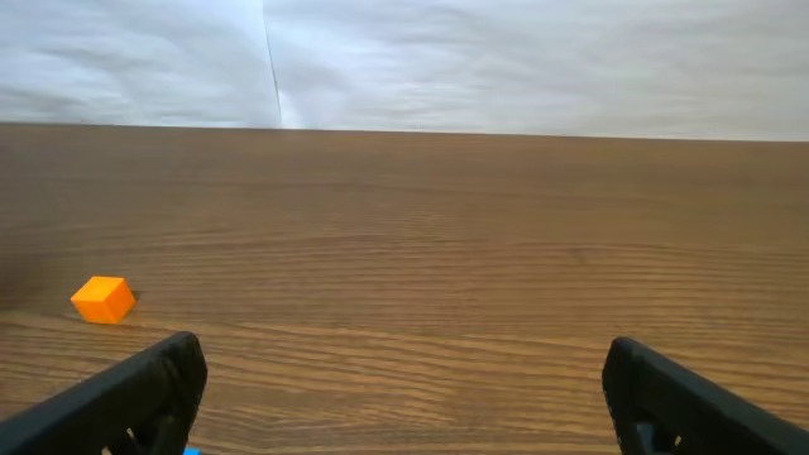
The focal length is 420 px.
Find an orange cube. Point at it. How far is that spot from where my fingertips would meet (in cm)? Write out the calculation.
Where the fingertips would meet: at (403, 359), depth ≈ 9.9 cm
Orange cube: at (103, 300), depth ≈ 31.5 cm
Ahead = object depth − fingertip depth = 31.5 − 9.9 = 21.6 cm
Right of the fingertips ≈ -23.0 cm
Down from the fingertips ≈ 2.2 cm
Total distance = √(ahead² + right² + down²) = √(21.6² + (-23.0)² + 2.2²) = 31.6 cm
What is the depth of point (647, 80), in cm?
55.3
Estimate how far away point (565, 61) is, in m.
0.55
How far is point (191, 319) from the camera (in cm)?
32.7
